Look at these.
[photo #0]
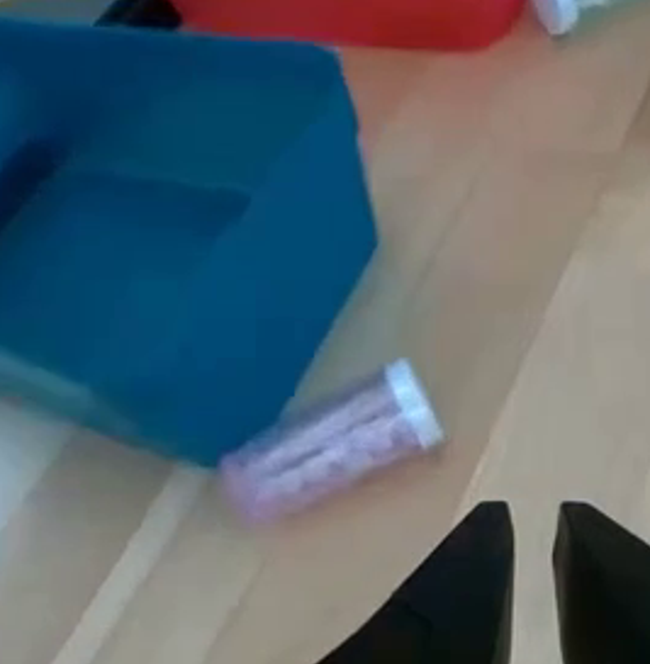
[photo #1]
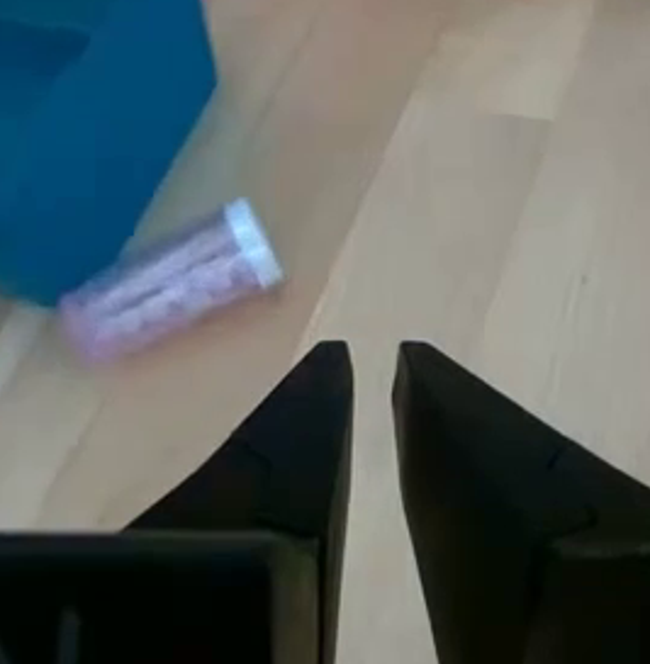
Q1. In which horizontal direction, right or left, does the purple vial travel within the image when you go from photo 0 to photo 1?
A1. Left

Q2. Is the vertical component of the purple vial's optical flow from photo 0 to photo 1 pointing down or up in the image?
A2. Up

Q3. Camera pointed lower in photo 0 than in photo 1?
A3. No

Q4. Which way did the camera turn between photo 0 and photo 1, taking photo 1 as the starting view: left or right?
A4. Left

